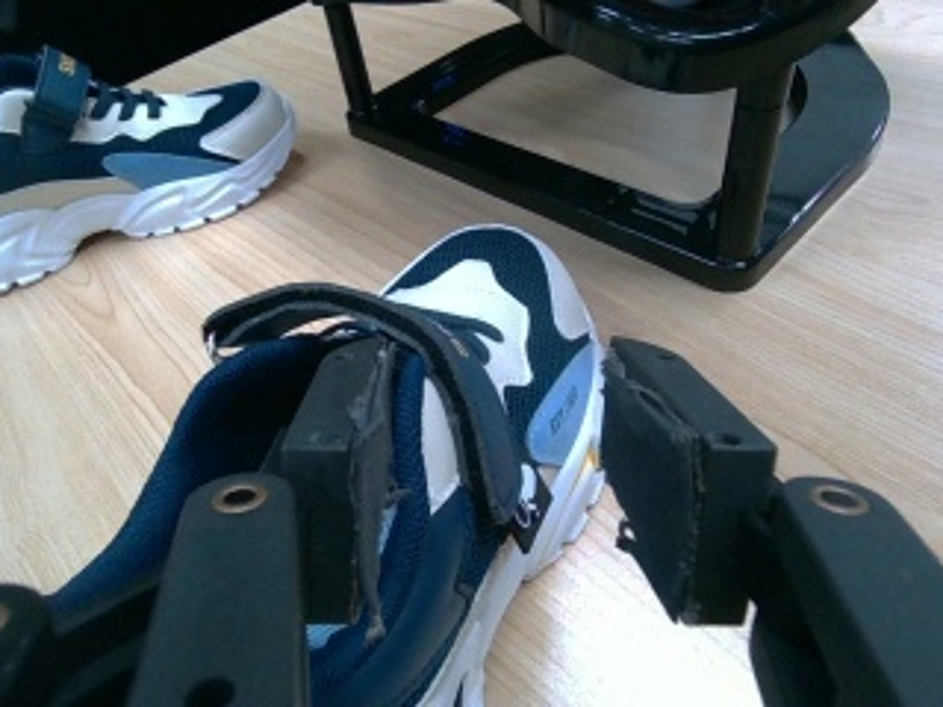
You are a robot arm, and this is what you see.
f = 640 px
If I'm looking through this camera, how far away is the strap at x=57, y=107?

The camera is 30.4 cm from the strap at x=57, y=107.

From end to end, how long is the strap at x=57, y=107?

I make the strap at x=57, y=107 about 5.0 cm.

